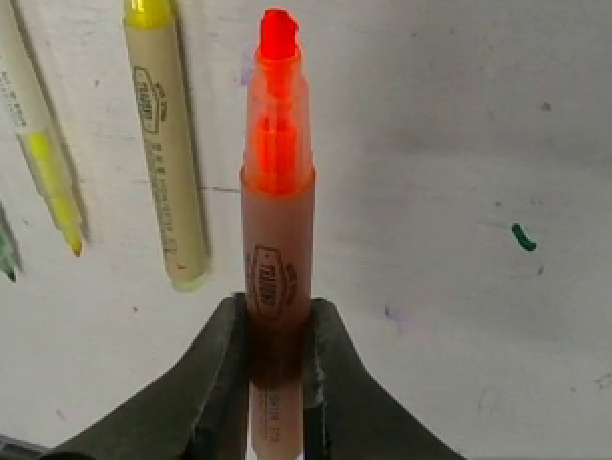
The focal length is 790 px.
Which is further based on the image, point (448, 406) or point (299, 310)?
point (448, 406)

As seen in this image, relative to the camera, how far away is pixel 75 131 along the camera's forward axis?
21.0cm

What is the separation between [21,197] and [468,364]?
14.0cm

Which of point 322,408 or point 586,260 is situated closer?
point 322,408

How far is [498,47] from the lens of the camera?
152 millimetres

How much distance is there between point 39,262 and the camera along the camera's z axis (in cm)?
25.5

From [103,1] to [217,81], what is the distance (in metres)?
0.03

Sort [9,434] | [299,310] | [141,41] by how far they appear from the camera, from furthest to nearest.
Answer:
[9,434], [141,41], [299,310]

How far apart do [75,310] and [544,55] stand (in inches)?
7.09

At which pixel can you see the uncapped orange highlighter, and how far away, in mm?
(277, 149), 112 mm

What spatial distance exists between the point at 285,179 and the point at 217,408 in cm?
3.6

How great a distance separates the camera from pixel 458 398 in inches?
8.78

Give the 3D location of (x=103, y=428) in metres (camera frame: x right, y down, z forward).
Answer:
(-0.023, 0.022, 0.088)

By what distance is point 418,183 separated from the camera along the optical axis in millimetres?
180

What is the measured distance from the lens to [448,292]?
0.649 ft

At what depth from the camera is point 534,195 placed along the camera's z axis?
17.0 cm

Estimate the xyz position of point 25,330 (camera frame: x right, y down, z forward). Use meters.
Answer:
(-0.102, 0.037, 0.286)

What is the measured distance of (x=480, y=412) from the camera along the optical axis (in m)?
0.22
